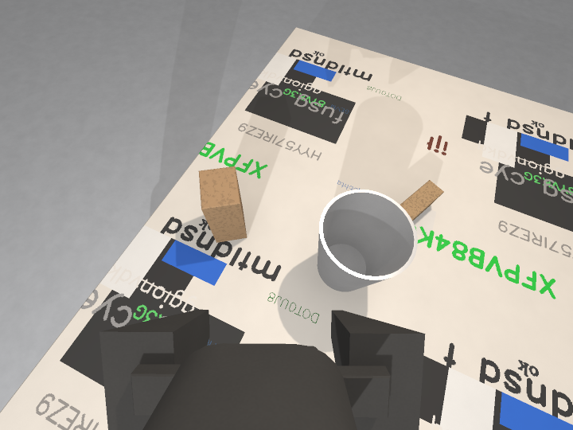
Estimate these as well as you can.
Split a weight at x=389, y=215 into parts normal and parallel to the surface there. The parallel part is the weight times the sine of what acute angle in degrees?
83

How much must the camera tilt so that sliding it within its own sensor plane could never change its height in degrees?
27

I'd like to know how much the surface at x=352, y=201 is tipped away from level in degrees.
82

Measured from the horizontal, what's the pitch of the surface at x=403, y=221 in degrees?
82

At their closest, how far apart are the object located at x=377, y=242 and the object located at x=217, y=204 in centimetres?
7.5

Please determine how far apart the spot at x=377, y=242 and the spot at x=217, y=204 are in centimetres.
16.5

